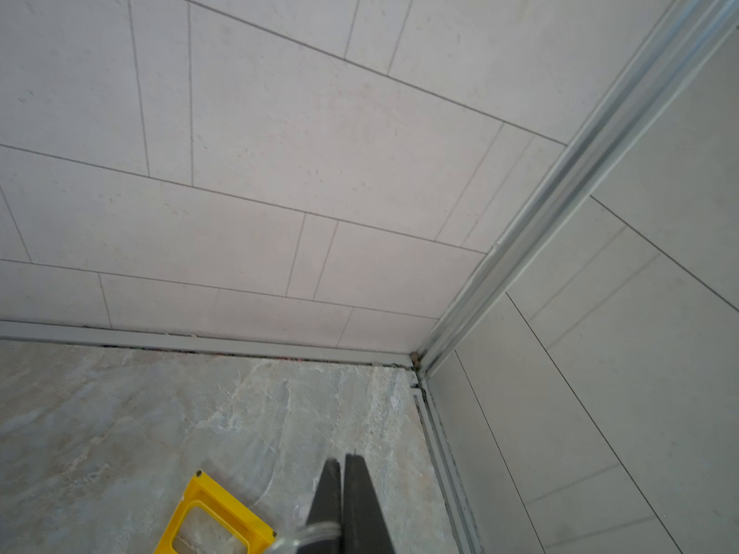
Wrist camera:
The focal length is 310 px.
camera range to the surface at (x=73, y=472): 25.6cm
the surface at (x=150, y=340) depth estimate: 37.7cm
the surface at (x=605, y=177)–the surface at (x=407, y=319) distance: 27.7cm
the surface at (x=238, y=457) z-depth: 31.7cm
